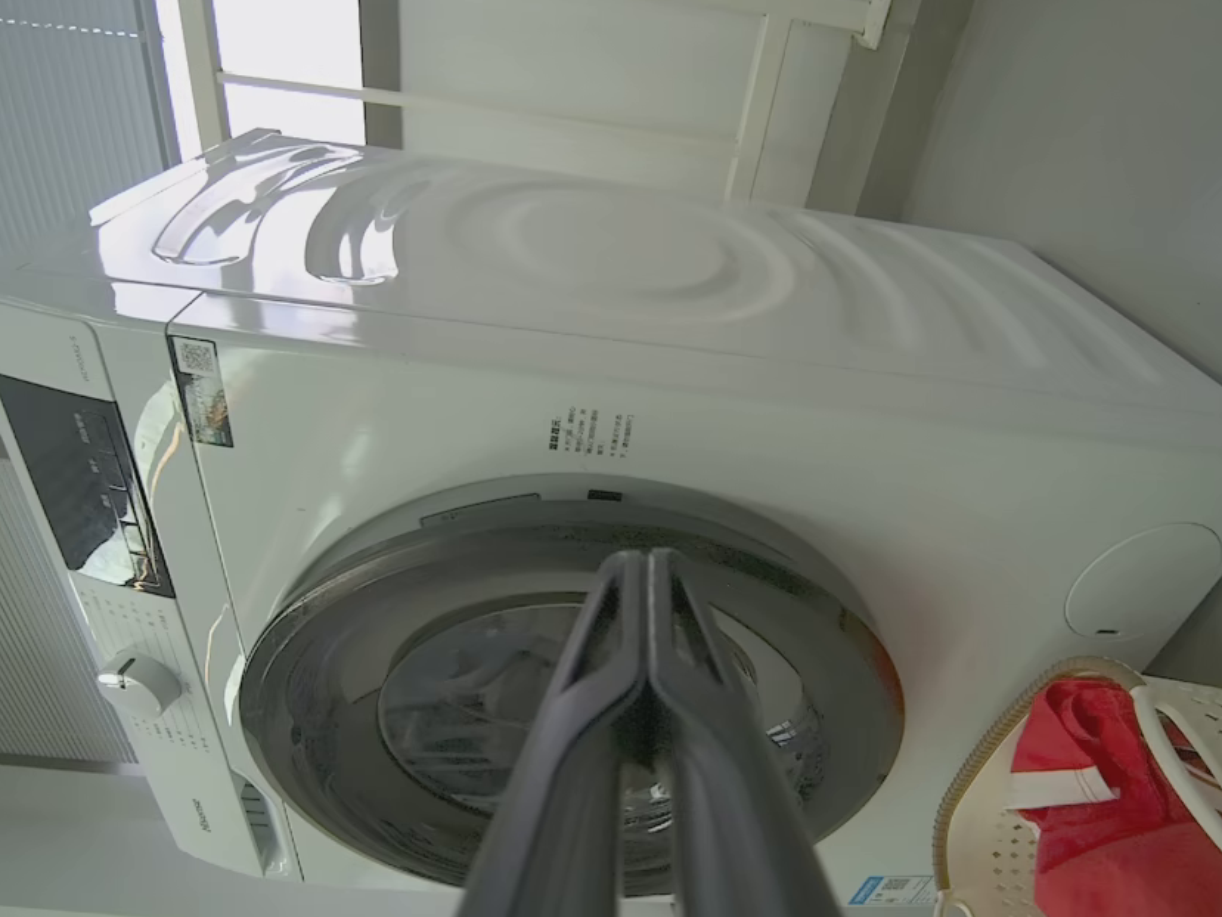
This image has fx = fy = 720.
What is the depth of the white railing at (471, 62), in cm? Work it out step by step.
Physical span ≈ 83.8 cm
Edges: (191, 62), (781, 62)
Span in pixels = 781 - 191 = 590 px
Depth = focal length × physical span / span in pixels = 720 × 83.8 / 590 = 102.3 cm
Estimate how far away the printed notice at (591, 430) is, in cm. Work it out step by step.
Physical span ≈ 4.7 cm
Edges: (549, 427), (632, 434)
Span in pixels = √((632 - 549)² + (434 - 427)²) = 83 px
Depth = focal length × physical span / span in pixels = 720 × 4.7 / 83 = 40.8 cm
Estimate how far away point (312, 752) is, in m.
0.512
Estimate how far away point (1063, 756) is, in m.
0.472
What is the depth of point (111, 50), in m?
1.216
